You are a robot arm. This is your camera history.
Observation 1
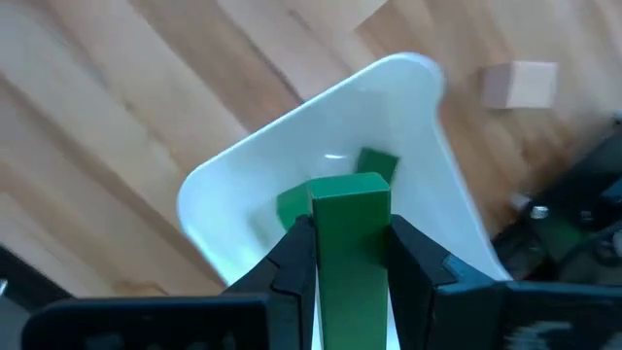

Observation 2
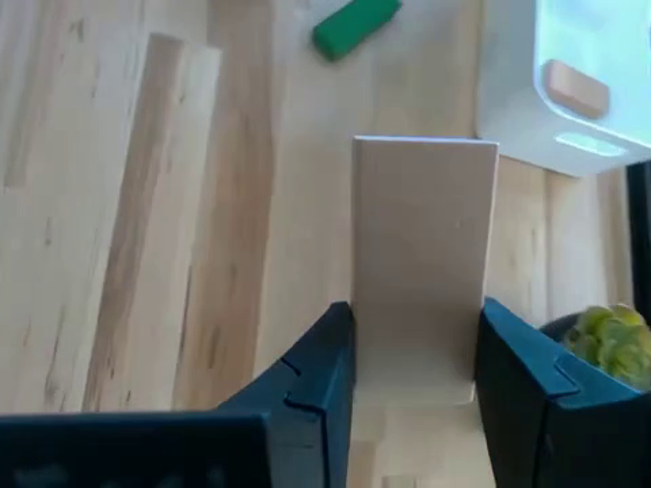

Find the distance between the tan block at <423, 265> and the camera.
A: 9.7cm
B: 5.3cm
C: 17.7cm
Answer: A
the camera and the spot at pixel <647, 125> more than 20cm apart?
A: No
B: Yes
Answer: B
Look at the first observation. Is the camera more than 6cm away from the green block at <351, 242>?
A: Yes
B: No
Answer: A
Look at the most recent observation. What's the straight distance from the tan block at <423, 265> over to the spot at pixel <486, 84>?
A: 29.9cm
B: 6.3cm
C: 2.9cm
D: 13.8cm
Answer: A
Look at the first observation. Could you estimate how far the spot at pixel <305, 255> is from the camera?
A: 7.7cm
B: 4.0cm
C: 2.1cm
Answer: A
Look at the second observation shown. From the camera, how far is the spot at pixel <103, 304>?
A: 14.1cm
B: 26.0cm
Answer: B
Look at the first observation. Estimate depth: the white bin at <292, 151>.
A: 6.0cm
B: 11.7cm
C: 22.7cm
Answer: C
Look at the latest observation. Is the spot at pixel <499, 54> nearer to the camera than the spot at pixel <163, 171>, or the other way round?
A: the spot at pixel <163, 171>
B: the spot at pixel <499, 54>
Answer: A
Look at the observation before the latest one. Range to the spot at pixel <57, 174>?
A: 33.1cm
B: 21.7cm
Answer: B
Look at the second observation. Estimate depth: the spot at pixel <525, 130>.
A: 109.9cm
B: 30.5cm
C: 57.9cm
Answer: B
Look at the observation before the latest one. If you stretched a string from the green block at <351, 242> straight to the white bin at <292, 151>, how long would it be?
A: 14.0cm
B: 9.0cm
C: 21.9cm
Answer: A
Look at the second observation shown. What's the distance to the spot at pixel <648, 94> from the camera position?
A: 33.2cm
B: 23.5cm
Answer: A
